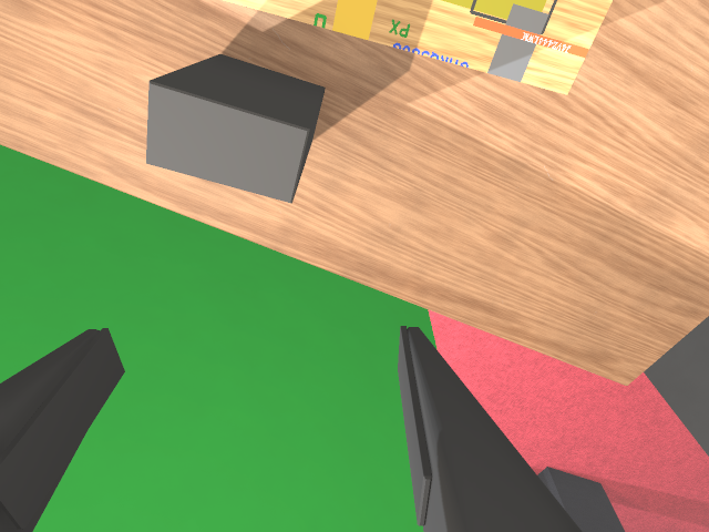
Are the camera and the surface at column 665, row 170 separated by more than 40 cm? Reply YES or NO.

NO

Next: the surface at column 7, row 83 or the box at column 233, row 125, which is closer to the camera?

The box at column 233, row 125

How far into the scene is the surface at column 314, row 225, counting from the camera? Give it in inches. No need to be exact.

Approx. 12 in

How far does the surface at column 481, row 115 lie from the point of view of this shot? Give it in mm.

Approx. 261 mm

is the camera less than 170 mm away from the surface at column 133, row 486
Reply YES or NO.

NO

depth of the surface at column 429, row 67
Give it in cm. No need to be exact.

Approx. 25 cm

